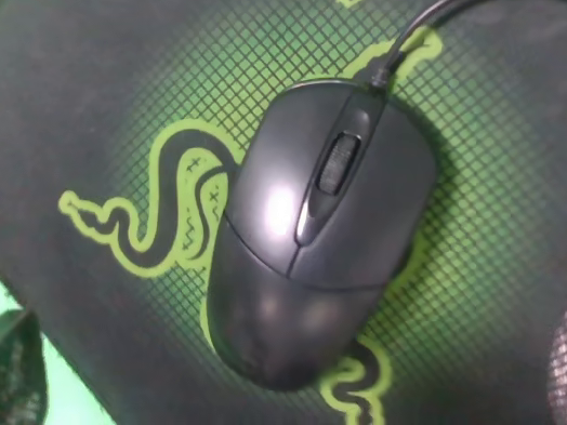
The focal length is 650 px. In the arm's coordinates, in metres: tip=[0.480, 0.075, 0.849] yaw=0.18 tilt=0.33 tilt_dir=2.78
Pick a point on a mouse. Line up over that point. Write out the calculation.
Mouse: pixel (331, 186)
Where the gripper would land: (357, 215)
Gap right in the image ≈ -0.008 m
Gap up in the image ≈ 0.008 m
Image right, in the arm's axes = (cos(yaw), sin(yaw)) = (cos(0.18), sin(0.18)) = (0.984, 0.179)
Image up, in the arm's axes = (-sin(yaw), cos(yaw)) = (-0.179, 0.984)
Move = gap right * image right + gap up * image up = -0.008 * (0.984, 0.179) + 0.008 * (-0.179, 0.984) = (-0.009, 0.006) m
Target = tip + move = (0.480, 0.075) + (-0.009, 0.006) = (0.471, 0.081) m
Length of the move = sqrt((-0.009)^2 + 0.006^2) = 0.011 m
Lined up to begin with (within 0.02 m)? 0.011 < 0.02, so yes
